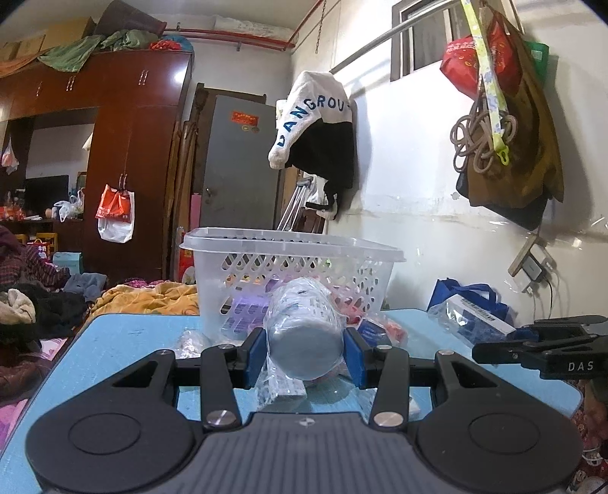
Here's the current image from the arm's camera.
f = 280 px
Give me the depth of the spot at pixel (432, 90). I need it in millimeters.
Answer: 910 millimeters.
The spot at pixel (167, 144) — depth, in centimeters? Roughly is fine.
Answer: 206 centimeters.
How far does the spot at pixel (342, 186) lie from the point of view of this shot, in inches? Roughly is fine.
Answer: 59 inches.
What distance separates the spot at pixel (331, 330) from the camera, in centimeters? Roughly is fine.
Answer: 14 centimeters.
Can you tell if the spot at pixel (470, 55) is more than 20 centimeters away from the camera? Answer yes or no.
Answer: Yes.
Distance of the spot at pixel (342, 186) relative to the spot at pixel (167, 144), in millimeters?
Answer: 1617 millimeters.
